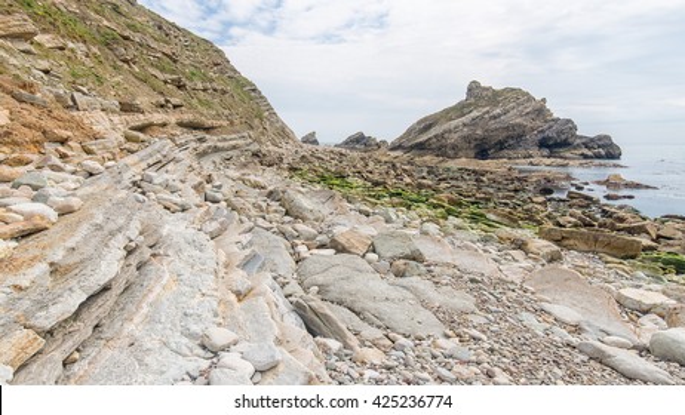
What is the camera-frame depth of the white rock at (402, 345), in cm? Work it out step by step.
Edges: (394, 345), (414, 345)
True span across the view ≈ 28.0 cm
Span in pixels = 414 − 394 = 20 px
Focal length ≈ 410 px
Distance = focal length × true span / span in pixels = 410 × 28.0 / 20 = 574.0 cm
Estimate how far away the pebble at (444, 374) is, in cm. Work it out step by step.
Edges: (436, 367), (455, 381)
True span across the view ≈ 29.8 cm
Span in pixels = √((455 − 436)² + (381 − 367)²) = 24 px
Distance = focal length × true span / span in pixels = 410 × 29.8 / 24 = 509.1 cm
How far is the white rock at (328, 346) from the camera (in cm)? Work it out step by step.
Edges: (314, 340), (342, 347)
True span across the view ≈ 39.4 cm
Span in pixels = √((342 − 314)² + (347 − 340)²) = 29 px
Distance = focal length × true span / span in pixels = 410 × 39.4 / 29 = 557.0 cm
